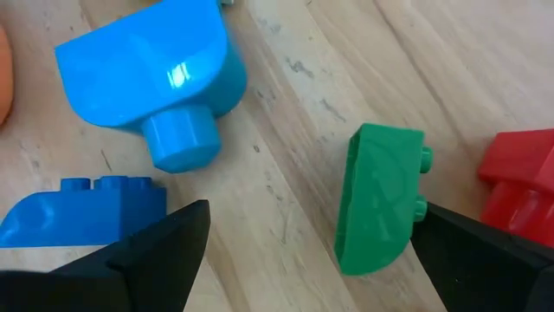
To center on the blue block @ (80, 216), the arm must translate left.
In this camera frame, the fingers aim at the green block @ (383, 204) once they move up.
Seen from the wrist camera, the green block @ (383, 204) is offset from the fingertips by 2.1 centimeters to the right.
